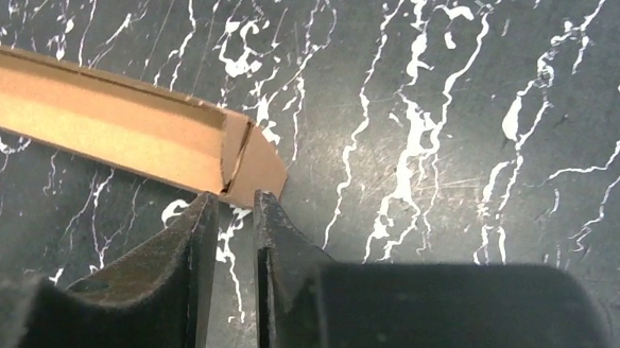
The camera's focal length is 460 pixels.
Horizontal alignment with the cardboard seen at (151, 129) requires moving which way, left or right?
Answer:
Measured against the claw, the cardboard seen at (151, 129) lies left.
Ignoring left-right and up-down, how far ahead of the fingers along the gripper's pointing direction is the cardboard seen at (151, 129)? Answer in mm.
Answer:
The approach depth from the fingertips to the cardboard seen at (151, 129) is about 38 mm.
